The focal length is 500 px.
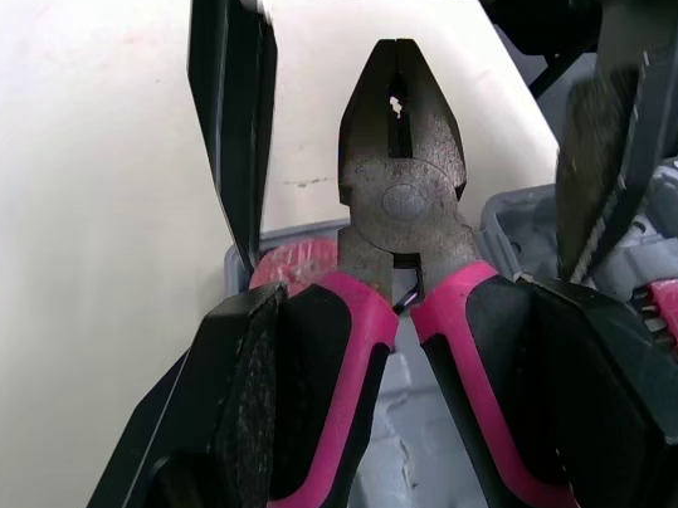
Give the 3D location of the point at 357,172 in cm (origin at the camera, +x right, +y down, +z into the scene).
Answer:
(0.4, -1.7, 10.6)

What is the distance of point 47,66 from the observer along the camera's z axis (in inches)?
13.21

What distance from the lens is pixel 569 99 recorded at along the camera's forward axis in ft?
0.362

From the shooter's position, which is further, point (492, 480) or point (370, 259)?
point (370, 259)

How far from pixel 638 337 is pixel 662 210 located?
0.770 ft

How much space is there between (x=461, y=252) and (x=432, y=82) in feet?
0.151

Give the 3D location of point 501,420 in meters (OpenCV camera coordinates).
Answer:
(0.024, 0.025, 0.073)

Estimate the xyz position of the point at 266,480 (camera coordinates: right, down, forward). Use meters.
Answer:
(-0.010, 0.031, 0.068)

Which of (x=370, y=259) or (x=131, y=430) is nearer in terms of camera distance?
(x=131, y=430)

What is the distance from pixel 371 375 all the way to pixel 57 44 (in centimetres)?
37.3

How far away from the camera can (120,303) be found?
0.807ft

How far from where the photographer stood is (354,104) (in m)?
0.115

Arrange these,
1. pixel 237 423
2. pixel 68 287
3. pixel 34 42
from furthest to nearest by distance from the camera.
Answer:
pixel 34 42, pixel 68 287, pixel 237 423

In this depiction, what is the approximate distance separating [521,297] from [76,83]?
1.109 feet

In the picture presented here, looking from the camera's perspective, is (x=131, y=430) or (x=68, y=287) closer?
(x=131, y=430)

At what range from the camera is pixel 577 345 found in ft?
0.218

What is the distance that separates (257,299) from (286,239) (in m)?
0.168

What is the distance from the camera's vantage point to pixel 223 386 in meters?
0.062

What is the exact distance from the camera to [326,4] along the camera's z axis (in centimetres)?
36.3

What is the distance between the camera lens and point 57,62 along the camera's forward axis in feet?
1.104

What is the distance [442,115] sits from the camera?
0.113 meters

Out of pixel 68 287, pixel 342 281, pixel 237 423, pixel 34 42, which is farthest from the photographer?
pixel 34 42

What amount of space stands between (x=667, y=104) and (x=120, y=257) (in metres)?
0.244
